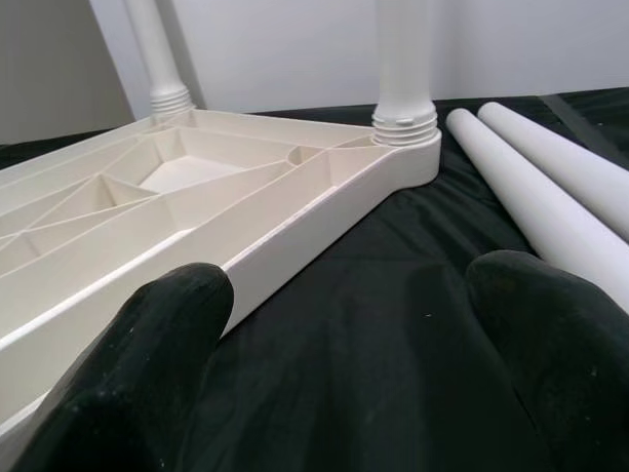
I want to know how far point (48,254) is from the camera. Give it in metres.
0.235 metres
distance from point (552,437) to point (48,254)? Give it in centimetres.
25.3 centimetres
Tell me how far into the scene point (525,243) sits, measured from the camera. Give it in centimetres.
23.4 centimetres
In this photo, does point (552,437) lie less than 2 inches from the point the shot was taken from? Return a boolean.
false
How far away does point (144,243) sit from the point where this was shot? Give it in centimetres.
27.8 centimetres
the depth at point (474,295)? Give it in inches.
3.8 inches
